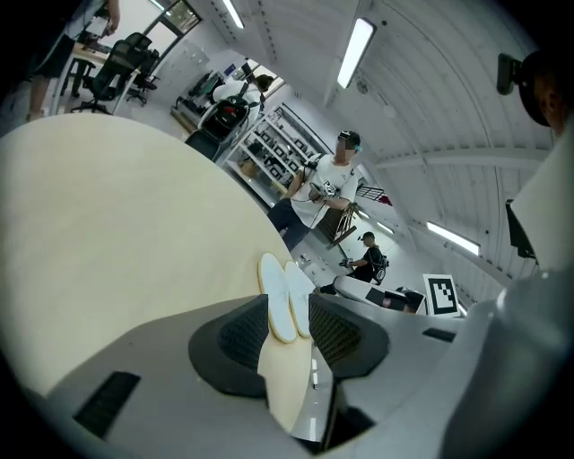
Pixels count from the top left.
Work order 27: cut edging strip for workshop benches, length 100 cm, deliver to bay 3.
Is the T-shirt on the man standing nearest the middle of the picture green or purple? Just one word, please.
White

How far does the slippers seen at column 279, row 297 lie from the point of view of this shot?
1.2 ft

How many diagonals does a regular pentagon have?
A regular pentagon has five diagonals.

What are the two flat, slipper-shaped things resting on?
They are resting on the pale, rounded tabletop.

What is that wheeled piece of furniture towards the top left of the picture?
It is a black office chair.

How much is the distance from the spot at pixel column 290, row 121 to the spot at pixel column 178, row 221?
11.4 ft

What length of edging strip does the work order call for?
100 cm

